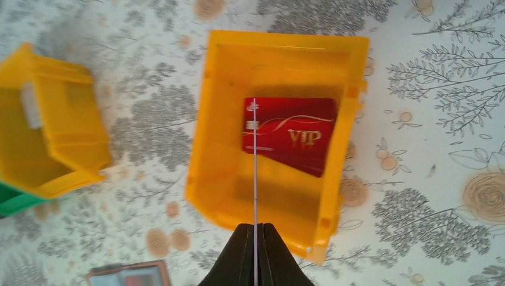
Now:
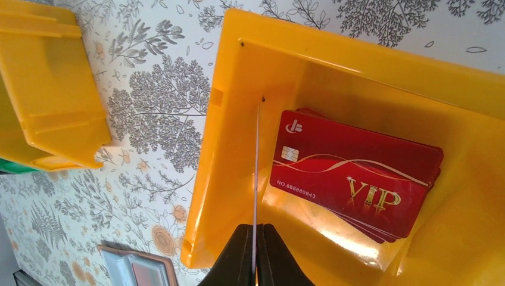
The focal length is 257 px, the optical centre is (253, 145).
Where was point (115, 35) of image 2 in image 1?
[121, 78]
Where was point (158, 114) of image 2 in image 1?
[155, 129]
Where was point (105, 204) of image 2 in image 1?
[99, 226]
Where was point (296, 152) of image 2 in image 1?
[256, 122]
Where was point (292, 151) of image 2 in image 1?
[253, 123]
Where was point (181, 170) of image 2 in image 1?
[174, 169]
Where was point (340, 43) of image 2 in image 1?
[262, 35]
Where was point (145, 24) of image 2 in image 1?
[146, 67]
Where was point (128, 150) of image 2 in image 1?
[127, 166]
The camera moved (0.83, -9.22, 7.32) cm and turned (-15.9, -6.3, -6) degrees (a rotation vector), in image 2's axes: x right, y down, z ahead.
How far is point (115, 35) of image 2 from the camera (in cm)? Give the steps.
In image 1: (121, 78)
Lens distortion: small
Without the rotation = (121, 78) rotated by (15.9, 6.3, 6) degrees = (153, -14)
Shift in y = -14 - 35 = -49 px
Pixels from centre = -14 - 145 = -159 px
Depth = (focal length · move down - pixels from centre · move ahead) / shift = (257 · (-9.22) - (-159) · 7.32) / (-49) = (-2369.54 - (-1163.88)) / (-49) = -1205.66 / (-49) = 24.6 cm
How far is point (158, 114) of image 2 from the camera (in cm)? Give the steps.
In image 1: (155, 129)
Lens distortion: small
Without the rotation = (155, 129) rotated by (15.9, 6.3, 6) degrees = (187, 47)
Shift in y = 47 - 114 = -67 px
Pixels from centre = 47 - 145 = -98 px
Depth = (focal length · move down - pixels from centre · move ahead) / shift = (257 · (-9.22) - (-98) · 7.32) / (-67) = (-2369.54 - (-717.36)) / (-67) = -1652.18 / (-67) = 24.7 cm
